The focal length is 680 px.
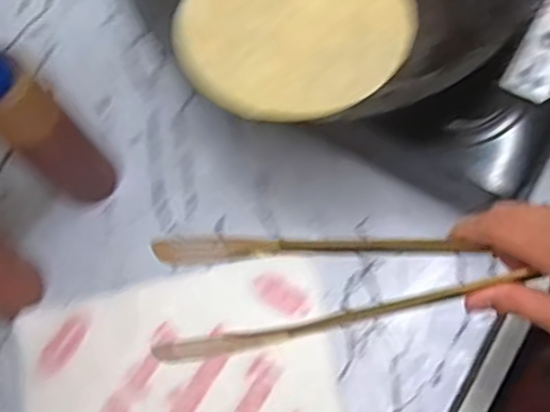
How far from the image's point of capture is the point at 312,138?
2.032ft

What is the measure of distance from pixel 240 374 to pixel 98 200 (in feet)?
0.696

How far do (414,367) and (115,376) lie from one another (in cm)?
24.7

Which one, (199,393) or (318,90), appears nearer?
(318,90)

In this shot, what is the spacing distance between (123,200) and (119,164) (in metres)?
0.036

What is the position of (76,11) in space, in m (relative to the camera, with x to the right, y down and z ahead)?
(-0.197, -0.197, 0.713)

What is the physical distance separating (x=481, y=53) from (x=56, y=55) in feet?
1.394

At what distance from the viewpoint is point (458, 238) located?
1.343 feet

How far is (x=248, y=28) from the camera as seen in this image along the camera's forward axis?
51.8cm

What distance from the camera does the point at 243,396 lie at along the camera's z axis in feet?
1.835

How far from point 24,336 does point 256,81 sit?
0.991 ft

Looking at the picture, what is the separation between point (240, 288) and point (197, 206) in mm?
91

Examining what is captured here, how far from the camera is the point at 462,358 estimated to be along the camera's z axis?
0.547 meters

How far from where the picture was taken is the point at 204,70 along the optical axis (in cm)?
50.7

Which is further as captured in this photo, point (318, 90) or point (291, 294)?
point (291, 294)

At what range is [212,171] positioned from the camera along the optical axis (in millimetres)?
639

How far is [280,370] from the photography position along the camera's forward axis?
22.10 inches

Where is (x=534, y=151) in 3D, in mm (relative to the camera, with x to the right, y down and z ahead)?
(214, -45, 537)

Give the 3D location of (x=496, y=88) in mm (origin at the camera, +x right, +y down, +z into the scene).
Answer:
(179, -95, 526)

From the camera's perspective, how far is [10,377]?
0.610m
